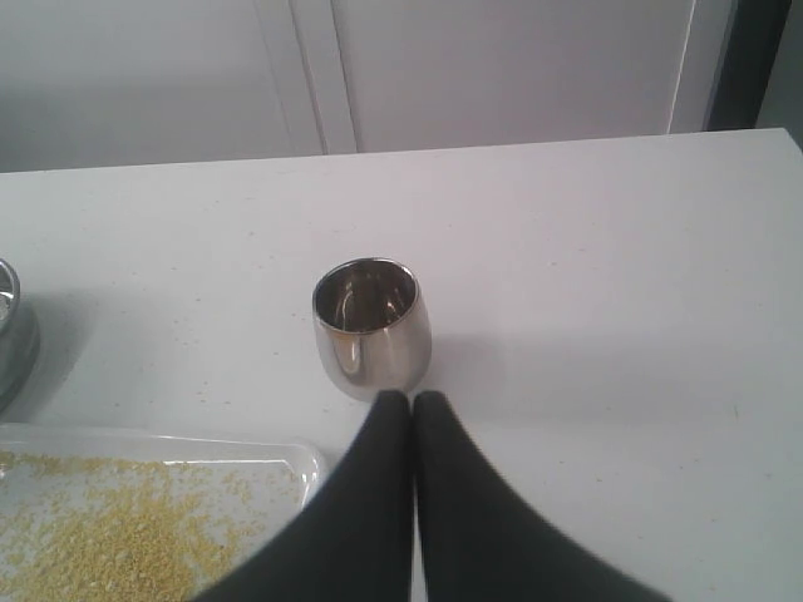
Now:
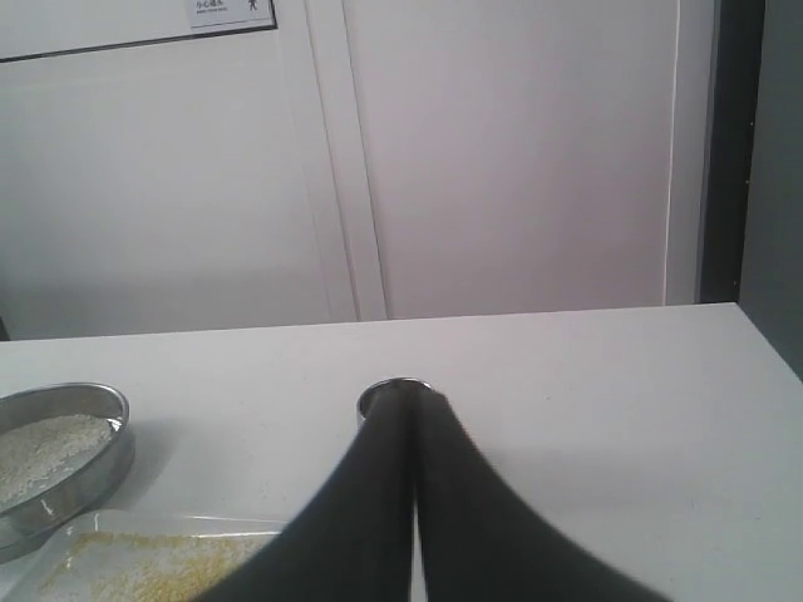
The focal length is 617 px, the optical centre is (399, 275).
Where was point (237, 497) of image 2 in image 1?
[170, 401]
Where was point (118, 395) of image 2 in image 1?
[5, 267]
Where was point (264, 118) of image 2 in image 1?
out of view
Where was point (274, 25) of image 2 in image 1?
out of view
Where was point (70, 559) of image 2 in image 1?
out of view
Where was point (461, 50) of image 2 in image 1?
out of view
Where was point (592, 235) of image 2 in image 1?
[599, 32]
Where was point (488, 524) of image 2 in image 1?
on the gripper
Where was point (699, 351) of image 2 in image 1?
[740, 197]
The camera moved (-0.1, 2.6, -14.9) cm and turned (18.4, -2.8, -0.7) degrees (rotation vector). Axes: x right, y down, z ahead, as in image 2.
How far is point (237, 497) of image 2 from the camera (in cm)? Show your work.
Same point in image 1: (170, 401)
Lens distortion: small
With the camera's turn undone = (170, 401) rotated by (-18.4, 2.8, 0.7) degrees = (174, 623)
Parallax in y = 623 - 497 = 126 px
Pixels from centre = 623 - 275 = 348 px
Depth = (focal length * move down - pixels from centre * move ahead) / parallax = (617 * 2.6 - 348 * (-14.9)) / 126 = (1604.2 - (-5185.2)) / 126 = 6789.4 / 126 = 53.9 cm
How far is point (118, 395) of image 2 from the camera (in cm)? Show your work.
Same point in image 1: (5, 267)
Lens distortion: small
With the camera's turn undone = (5, 267) rotated by (-18.4, 2.8, 0.7) degrees = (28, 464)
Parallax in x = 28 - 118 = -90 px
Pixels from centre = 28 - 399 = -371 px
Depth = (focal length * move right - pixels from centre * move ahead) / parallax = (617 * (-0.1) - (-371) * (-14.9)) / (-90) = (-61.7 - 5527.9) / (-90) = -5589.6 / (-90) = 62.1 cm
